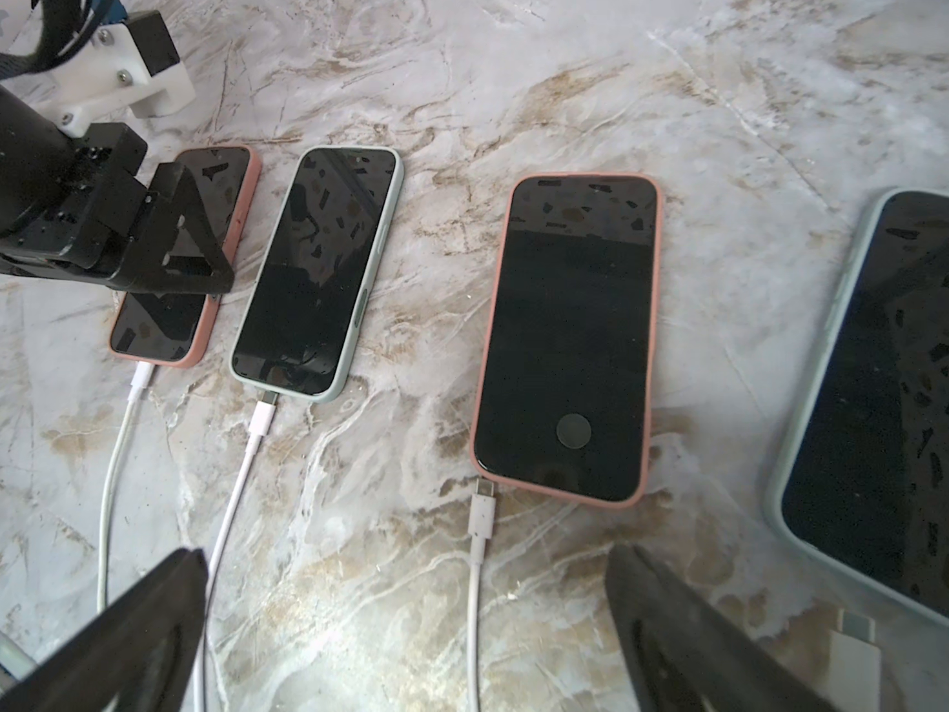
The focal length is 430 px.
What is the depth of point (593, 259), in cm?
20.8
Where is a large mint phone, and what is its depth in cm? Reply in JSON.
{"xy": [905, 490], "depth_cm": 15.2}
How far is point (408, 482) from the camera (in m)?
0.211
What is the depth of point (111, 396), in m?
0.281
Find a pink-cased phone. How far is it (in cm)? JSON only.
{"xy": [521, 484], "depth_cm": 18.8}
